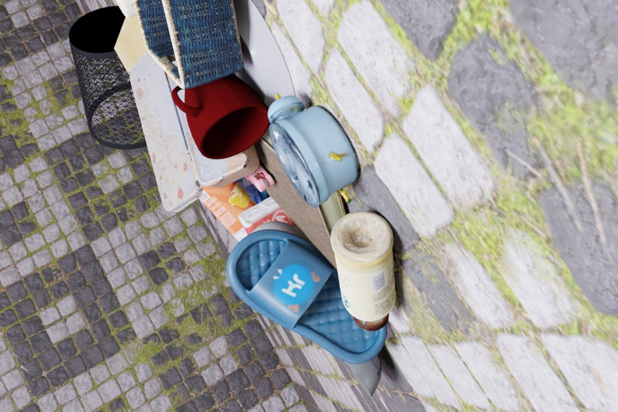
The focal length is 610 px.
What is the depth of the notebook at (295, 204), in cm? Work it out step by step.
Opposite edges: (262, 138), (334, 264)
Actual size: about 17.9 cm
Size in the image = sqrt((334 - 262)^2 + (264 - 138)^2) = 145 px
Depth = focal length * actual size / size in the image = 610 * 17.9 / 145 = 75.3 cm
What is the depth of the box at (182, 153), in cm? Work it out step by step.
Opposite edges: (144, 53), (214, 186)
Actual size: about 18.9 cm
Size in the image = sqrt((214 - 144)^2 + (186 - 53)^2) = 150 px
Depth = focal length * actual size / size in the image = 610 * 18.9 / 150 = 76.9 cm
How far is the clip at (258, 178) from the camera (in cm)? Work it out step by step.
Opposite edges: (258, 165), (275, 183)
Actual size: about 3.1 cm
Size in the image = sqrt((275 - 258)^2 + (183 - 165)^2) = 25 px
Depth = focal length * actual size / size in the image = 610 * 3.1 / 25 = 75.6 cm
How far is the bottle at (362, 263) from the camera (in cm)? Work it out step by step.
Opposite edges: (356, 212), (378, 329)
Actual size: about 12.0 cm
Size in the image = sqrt((378 - 356)^2 + (329 - 212)^2) = 119 px
Depth = focal length * actual size / size in the image = 610 * 12.0 / 119 = 61.5 cm
